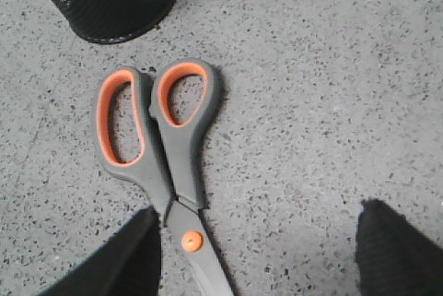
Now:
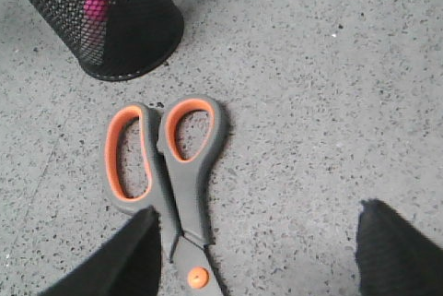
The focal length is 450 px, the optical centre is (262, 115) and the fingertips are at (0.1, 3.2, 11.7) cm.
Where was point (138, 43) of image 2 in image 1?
[130, 6]
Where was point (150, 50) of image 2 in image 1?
[143, 13]
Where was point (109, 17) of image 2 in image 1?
out of view
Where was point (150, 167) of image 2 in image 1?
[143, 132]
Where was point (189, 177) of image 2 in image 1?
[182, 142]
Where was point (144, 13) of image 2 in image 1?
out of view
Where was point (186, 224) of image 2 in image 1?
[180, 188]
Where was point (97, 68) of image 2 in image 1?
[87, 31]
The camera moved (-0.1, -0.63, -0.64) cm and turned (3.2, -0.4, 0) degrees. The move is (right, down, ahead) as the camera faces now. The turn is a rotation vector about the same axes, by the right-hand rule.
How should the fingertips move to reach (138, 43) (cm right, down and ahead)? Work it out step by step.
In image 1: (130, 6)
Lens distortion: small
Without the rotation = (130, 6) rotated by (-3.2, 0.4, 0) degrees = (135, 32)
Disparity in y = 32 - 43 = -11 px
Pixels from centre = 32 - 115 = -83 px
Depth = (focal length · move down - pixels from centre · move ahead) / disparity = (450 · (-0.63) - (-83) · (-0.64)) / (-11) = (-283.5 - 53.12) / (-11) = -336.62 / (-11) = 30.6 cm
Right of the camera = (x - centre x) · depth / focal length = (138 - 262) · 30.6 / 450 = -8.4 cm
Down from the camera = (y - centre y) · depth / focal length = (43 - 115) · 30.6 / 450 = -4.9 cm
Offset = (right, down, depth) - fingertips = (-8.4, -4.9, 30.6) - (0.1, 3.2, 11.7) = (-8.5, -8.1, 18.9) cm
Between the fingers? no
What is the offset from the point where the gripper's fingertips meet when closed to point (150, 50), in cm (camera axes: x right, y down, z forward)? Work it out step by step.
In image 1: (143, 13)
Lens distortion: small, but the shift is too small to rely on once the turn is undone
Depth ≈ 31.0 cm
Right of the camera = (x - centre x) · depth / focal length = (150 - 262) · 31.0 / 450 = -7.7 cm
Down from the camera = (y - centre y) · depth / focal length = (50 - 115) · 31.0 / 450 = -4.5 cm
Offset = (right, down, depth) - fingertips = (-7.7, -4.5, 31.0) - (0.1, 3.2, 11.7) = (-7.8, -7.7, 19.3) cm
Between the fingers? no
